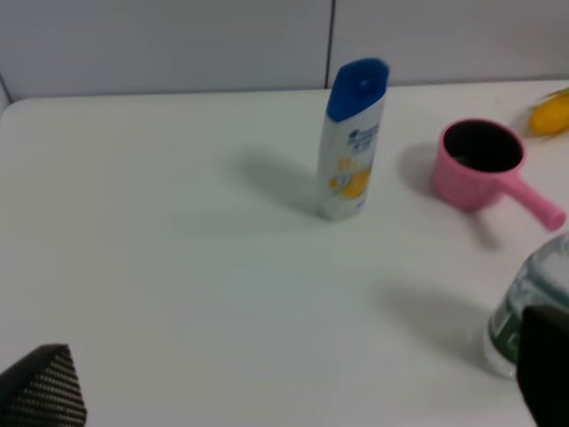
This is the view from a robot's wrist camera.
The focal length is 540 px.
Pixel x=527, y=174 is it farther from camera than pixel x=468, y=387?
yes
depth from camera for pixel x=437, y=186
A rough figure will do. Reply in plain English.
I'd estimate 576 mm.
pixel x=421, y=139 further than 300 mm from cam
yes
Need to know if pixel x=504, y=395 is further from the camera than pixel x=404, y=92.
no
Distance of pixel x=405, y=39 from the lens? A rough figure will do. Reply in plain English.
Depth: 668 mm.
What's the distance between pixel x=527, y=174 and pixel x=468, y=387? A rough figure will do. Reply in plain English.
About 281 mm, straight-line.
